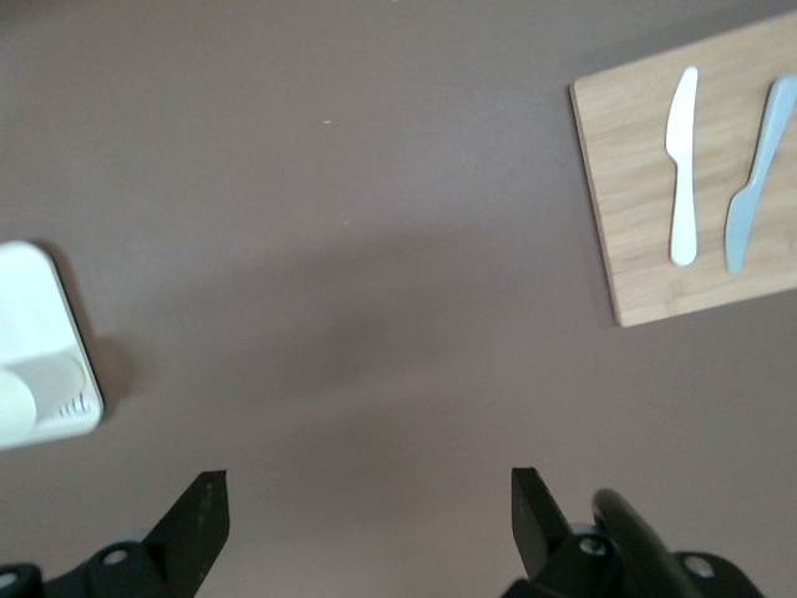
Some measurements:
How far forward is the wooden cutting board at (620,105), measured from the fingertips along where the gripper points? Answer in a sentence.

Along the tool axis, the wooden cutting board at (620,105) sits beyond the tool tip by 29.2 cm.

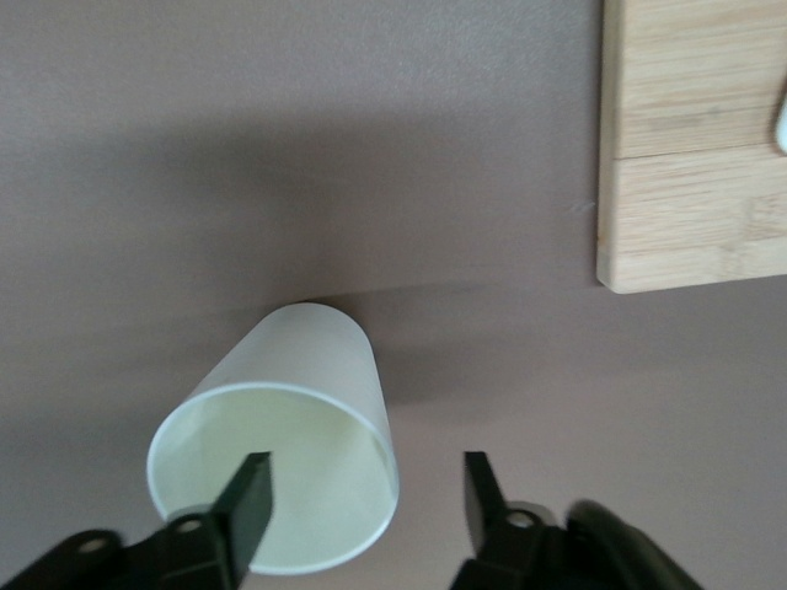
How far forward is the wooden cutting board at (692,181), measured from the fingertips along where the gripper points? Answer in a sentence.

Along the tool axis, the wooden cutting board at (692,181) sits beyond the tool tip by 2.5 cm.

